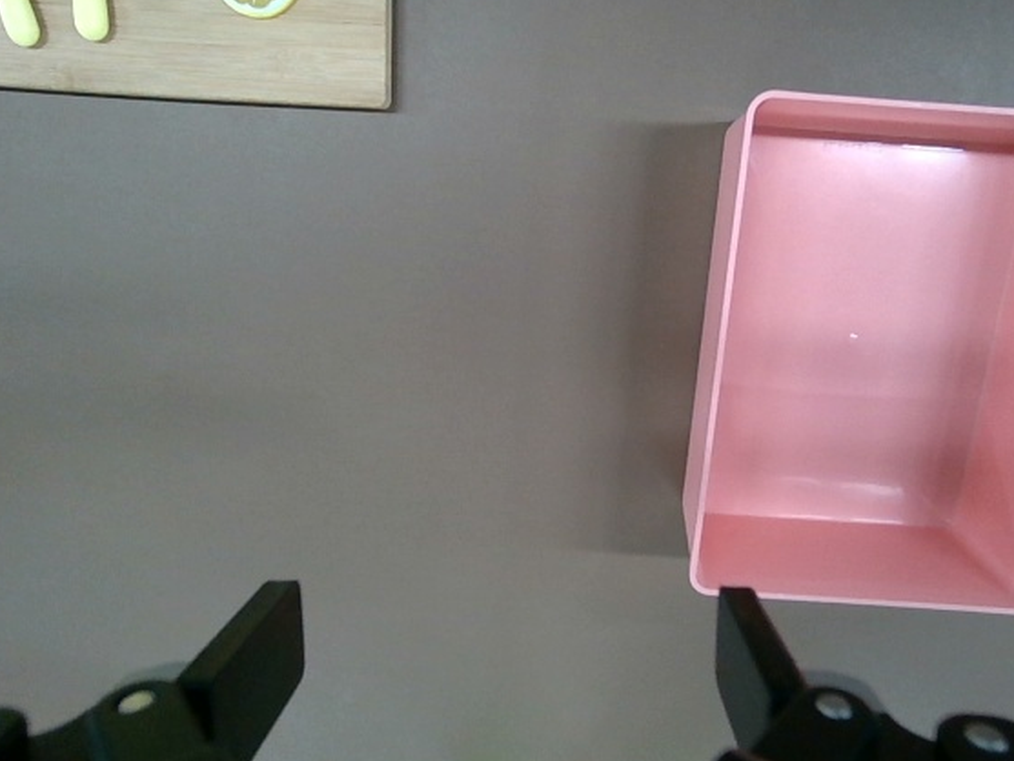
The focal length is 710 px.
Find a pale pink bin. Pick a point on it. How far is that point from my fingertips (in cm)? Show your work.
Where the fingertips would meet: at (517, 599), depth: about 16.4 cm
Pale pink bin: at (925, 259), depth: about 51.7 cm
Ahead = object depth - fingertip depth = 51.7 - 16.4 = 35.3 cm
Right of the fingertips: about 27.8 cm
Down from the fingertips: about -12.2 cm
Distance = sqrt(ahead^2 + right^2 + down^2) = sqrt(35.3^2 + 27.8^2 + (-12.2)^2) = 46.6 cm
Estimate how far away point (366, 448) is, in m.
0.559
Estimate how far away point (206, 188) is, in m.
0.514
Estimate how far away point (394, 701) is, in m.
0.615
